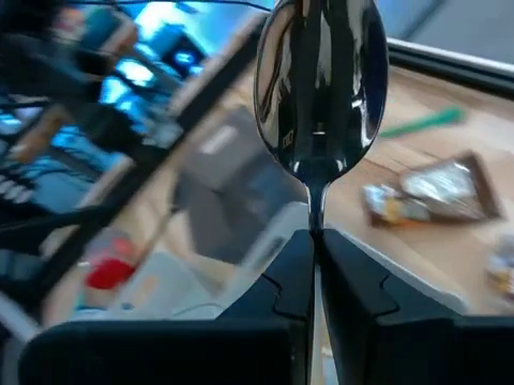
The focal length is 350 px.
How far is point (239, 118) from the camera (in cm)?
63.0
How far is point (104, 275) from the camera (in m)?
0.563
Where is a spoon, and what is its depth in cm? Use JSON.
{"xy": [323, 60], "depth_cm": 9.4}
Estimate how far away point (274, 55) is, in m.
0.098
